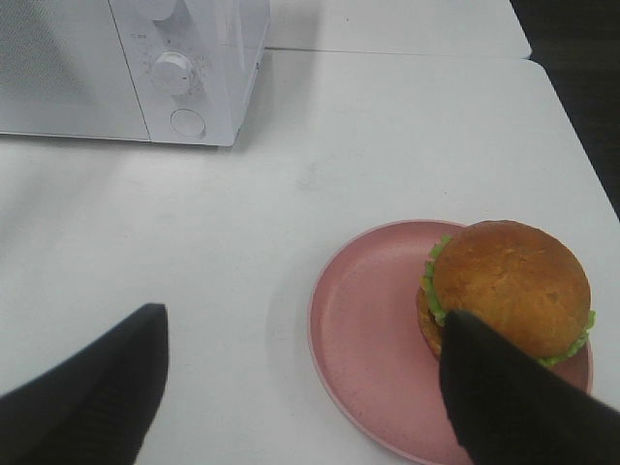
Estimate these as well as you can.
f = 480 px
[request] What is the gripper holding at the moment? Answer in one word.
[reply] Nothing
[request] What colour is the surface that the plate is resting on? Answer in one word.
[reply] White
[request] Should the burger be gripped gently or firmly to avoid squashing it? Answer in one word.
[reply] Gently
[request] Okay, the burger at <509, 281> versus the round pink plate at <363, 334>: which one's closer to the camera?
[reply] the burger
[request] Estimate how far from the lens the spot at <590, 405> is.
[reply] 82 millimetres
